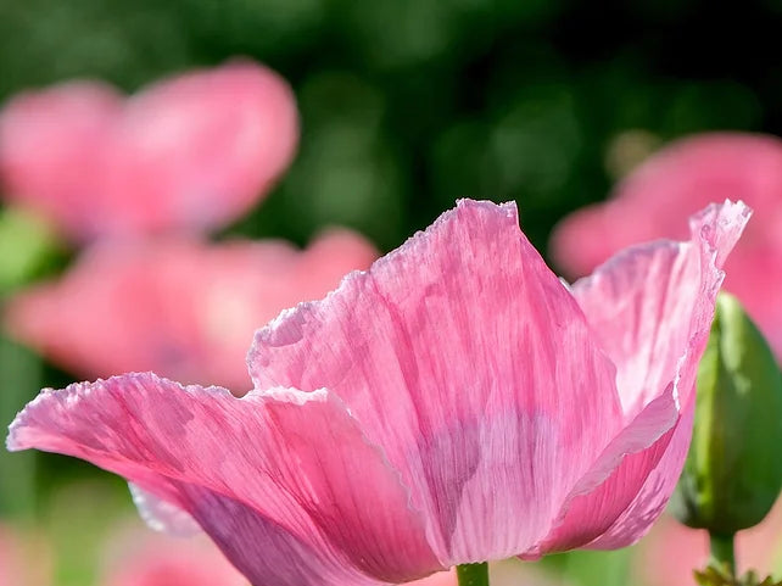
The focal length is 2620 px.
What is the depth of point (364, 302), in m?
0.32
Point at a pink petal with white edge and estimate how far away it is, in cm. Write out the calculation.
Pixel: (249, 480)
Endpoints: (44, 392), (439, 564)
Size in pixels = sqrt((439 - 44)^2 + (564 - 392)^2) = 431 px
Physical size ≈ 5.2 cm
Depth = focal length * physical size / size in pixels = 2620 * 5.2 / 431 = 31.6 cm
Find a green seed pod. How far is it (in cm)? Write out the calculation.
Pixel: (735, 429)
Endpoints: (725, 534), (737, 300)
Size in pixels = sqrt((737 - 725)^2 + (534 - 300)^2) = 234 px
Physical size ≈ 3.0 cm
Depth = focal length * physical size / size in pixels = 2620 * 3.0 / 234 = 33.6 cm
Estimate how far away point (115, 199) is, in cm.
72.1
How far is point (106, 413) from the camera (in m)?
0.31
